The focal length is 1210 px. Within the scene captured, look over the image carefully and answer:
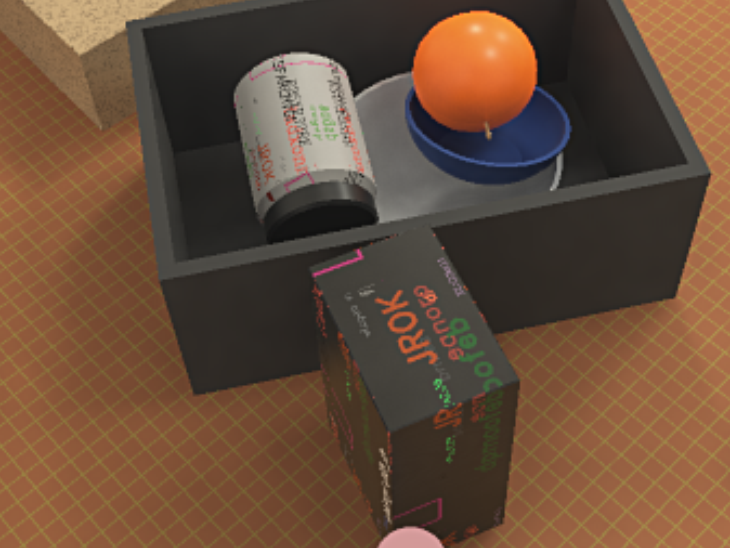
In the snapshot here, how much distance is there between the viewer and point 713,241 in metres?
0.774

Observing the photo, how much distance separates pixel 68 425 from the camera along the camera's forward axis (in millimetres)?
716

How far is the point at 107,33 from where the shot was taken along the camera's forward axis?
0.797 metres

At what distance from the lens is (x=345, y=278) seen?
1.898 feet

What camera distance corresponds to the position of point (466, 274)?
68.1 centimetres

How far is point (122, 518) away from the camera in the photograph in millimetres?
681

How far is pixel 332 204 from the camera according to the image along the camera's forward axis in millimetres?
659

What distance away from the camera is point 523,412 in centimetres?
70.9

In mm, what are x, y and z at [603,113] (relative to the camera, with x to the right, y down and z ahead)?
(155, -105, 787)

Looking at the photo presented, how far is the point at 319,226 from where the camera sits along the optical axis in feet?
2.220

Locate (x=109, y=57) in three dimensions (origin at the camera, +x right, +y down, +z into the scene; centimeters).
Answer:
(-17.2, -14.6, 80.7)
